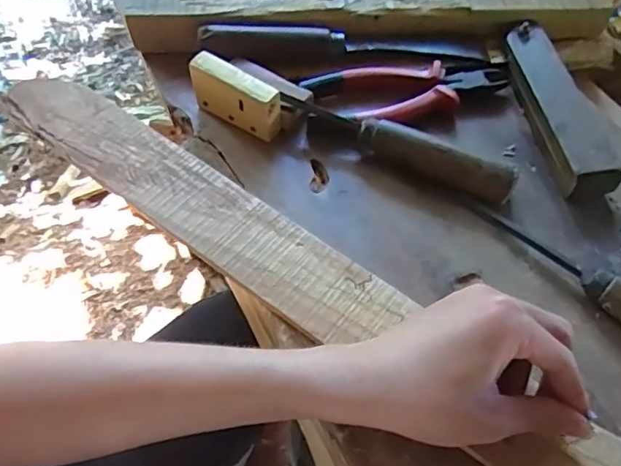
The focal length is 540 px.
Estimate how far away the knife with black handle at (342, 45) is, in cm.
48.8
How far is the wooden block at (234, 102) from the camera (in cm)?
43.8
